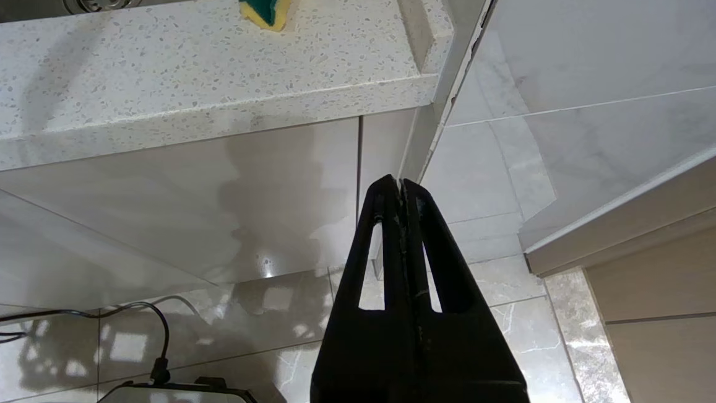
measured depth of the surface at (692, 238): 644 millimeters
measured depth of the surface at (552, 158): 453 millimeters
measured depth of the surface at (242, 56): 277 millimeters
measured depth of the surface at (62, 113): 265 millimeters
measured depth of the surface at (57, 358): 999 millimeters
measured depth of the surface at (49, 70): 276 millimeters
